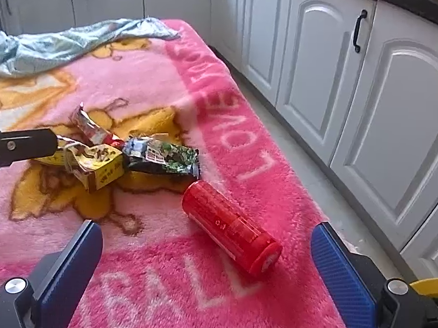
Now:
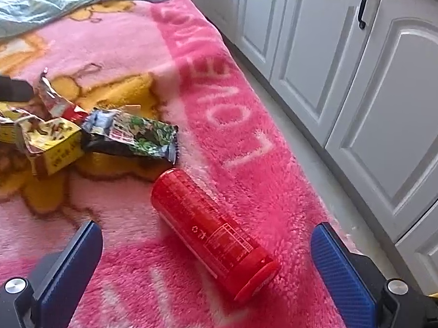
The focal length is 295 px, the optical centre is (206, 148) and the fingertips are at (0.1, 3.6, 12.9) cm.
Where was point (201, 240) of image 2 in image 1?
[222, 230]
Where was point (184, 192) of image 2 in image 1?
[208, 196]
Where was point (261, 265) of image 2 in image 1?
[267, 244]
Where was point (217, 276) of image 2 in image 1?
[235, 257]
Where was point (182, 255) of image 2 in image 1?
[207, 245]
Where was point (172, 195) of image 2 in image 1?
[199, 199]
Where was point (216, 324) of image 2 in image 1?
[236, 295]
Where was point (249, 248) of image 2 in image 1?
[258, 233]
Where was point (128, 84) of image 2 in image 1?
[154, 116]
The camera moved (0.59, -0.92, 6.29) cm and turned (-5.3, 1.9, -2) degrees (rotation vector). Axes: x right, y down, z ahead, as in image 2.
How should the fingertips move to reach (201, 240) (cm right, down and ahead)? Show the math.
In image 1: (222, 230)
Lens distortion: small
Without the rotation = (222, 230) rotated by (5.3, -1.9, 2) degrees = (210, 202)
Disparity in y = 202 − 240 = -38 px
Pixels from centre = 202 − 148 = 54 px
Depth = (focal length × move down − pixels from centre × move ahead) / disparity = (295 × (-0.92) − 54 × 6.29) / (-38) = (-271.4 − 339.66) / (-38) = -611.06 / (-38) = 16.1 cm
Right of the camera ≈ -0.3 cm
Down from the camera ≈ 5.2 cm
From the fingertips = (right, down, depth) − fingertips = (-0.3, 5.2, 16.1) − (0.1, 3.6, 12.9) = (-0.4, 1.6, 3.2) cm
Between the fingers? no
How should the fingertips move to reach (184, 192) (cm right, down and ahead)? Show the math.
In image 1: (208, 196)
Lens distortion: small
Without the rotation = (208, 196) rotated by (5.3, -1.9, 2) degrees = (197, 168)
Disparity in y = 168 − 192 = -24 px
Pixels from centre = 168 − 148 = 20 px
Depth = (focal length × move down − pixels from centre × move ahead) / disparity = (295 × (-0.92) − 20 × 6.29) / (-24) = (-271.4 − 125.8) / (-24) = -397.2 / (-24) = 16.6 cm
Right of the camera = (x − centre x) × depth / focal length = (184 − 206) × 16.6 / 295 = -1.2 cm
Down from the camera = (y − centre y) × depth / focal length = (192 − 148) × 16.6 / 295 = 2.5 cm
From the fingertips = (right, down, depth) − fingertips = (-1.2, 2.5, 16.6) − (0.1, 3.6, 12.9) = (-1.3, -1.1, 3.7) cm
Between the fingers? no
